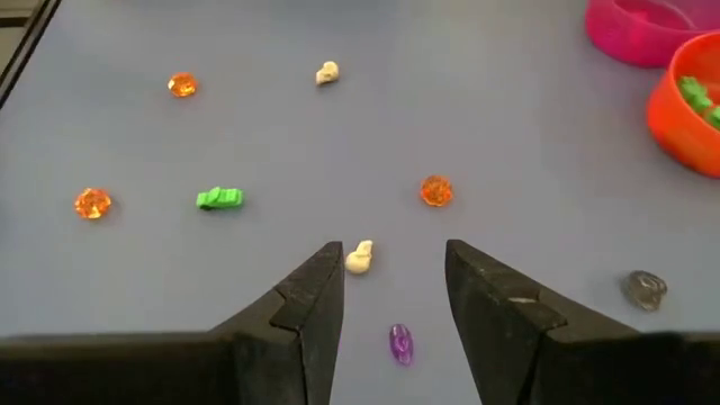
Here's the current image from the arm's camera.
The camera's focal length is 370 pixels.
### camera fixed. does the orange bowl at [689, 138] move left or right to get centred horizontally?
Left.

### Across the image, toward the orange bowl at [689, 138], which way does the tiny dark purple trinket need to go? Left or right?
Right.

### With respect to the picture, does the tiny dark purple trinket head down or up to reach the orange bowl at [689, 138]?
Up.

